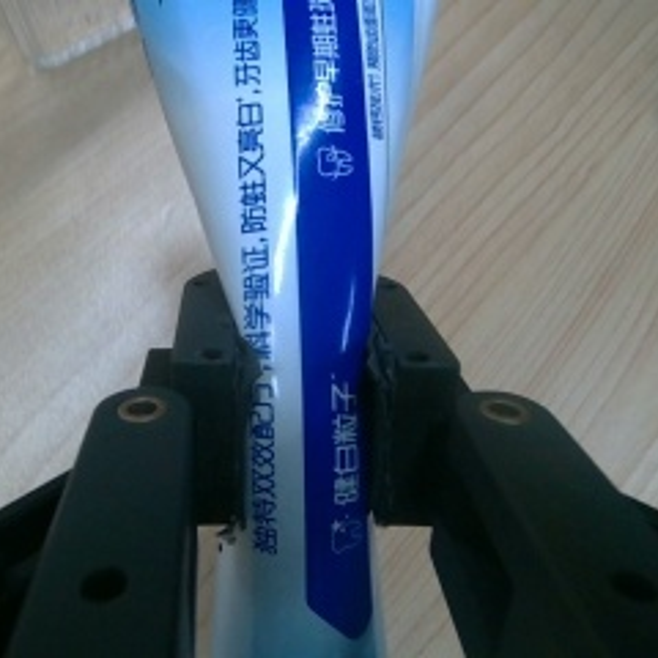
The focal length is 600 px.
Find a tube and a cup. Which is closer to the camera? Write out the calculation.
Tube: pixel (289, 206), depth ≈ 8.5 cm
Cup: pixel (69, 34), depth ≈ 19.1 cm
Comparison: 8.5 < 19.1
Closer: tube
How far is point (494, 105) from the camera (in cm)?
20.4
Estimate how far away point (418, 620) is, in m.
0.164
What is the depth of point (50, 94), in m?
0.188
